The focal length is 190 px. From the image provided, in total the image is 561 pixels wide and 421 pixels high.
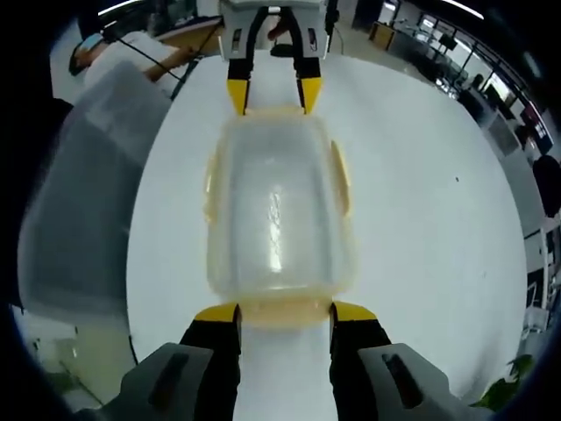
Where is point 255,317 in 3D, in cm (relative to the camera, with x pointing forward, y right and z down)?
(11.4, -1.9, 7.0)

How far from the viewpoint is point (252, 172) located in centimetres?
20.5

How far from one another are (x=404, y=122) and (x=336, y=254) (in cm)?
34.6

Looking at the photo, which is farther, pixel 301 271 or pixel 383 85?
pixel 383 85

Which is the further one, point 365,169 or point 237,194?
point 365,169

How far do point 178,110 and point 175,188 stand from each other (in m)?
0.193

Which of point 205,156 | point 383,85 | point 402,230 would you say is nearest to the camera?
point 402,230

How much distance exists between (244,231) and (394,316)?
0.208m

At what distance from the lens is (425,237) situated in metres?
0.215

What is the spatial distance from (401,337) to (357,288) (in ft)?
0.340

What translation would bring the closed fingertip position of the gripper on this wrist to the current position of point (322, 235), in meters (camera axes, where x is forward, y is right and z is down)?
(0.056, 0.028, -0.036)

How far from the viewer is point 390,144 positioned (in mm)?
274

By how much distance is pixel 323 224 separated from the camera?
188 mm

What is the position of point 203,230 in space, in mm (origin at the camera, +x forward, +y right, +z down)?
(207, -95, 17)

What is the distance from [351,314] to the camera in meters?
0.087

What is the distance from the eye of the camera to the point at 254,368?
0.153m

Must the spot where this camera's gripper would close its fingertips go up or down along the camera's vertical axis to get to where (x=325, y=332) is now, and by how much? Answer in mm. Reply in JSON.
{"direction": "down", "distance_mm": 73}

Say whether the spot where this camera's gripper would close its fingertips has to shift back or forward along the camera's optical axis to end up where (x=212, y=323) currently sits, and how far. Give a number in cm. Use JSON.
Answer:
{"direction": "back", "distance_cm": 4.9}

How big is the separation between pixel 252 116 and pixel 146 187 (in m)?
0.190

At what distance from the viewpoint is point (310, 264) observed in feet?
0.565

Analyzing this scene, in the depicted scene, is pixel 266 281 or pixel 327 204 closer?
pixel 266 281

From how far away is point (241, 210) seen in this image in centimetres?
18.9

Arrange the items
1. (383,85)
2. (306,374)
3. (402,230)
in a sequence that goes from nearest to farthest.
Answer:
1. (306,374)
2. (402,230)
3. (383,85)

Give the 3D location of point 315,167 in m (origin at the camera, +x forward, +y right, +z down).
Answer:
(0.212, 0.037, -0.058)

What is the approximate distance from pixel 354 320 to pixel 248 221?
0.448 ft

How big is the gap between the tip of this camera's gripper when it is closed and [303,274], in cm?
4.1

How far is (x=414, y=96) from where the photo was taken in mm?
372
